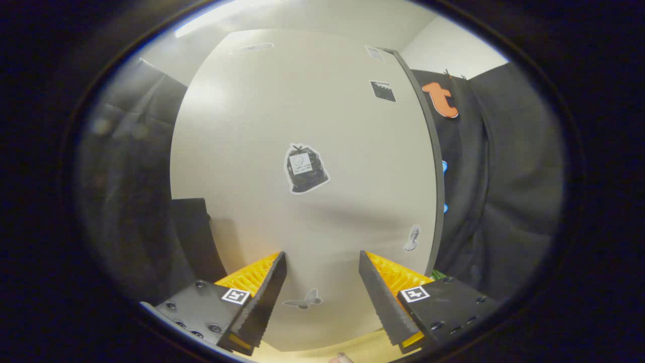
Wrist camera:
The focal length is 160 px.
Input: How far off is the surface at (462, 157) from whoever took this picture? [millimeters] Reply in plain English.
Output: It's 612 mm away.
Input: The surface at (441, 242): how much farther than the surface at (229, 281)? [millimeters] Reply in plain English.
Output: I'd say 620 mm.
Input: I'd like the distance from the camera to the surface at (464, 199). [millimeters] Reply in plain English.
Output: Approximately 633 mm.
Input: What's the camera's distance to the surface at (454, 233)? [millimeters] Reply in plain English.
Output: I'd say 672 mm.
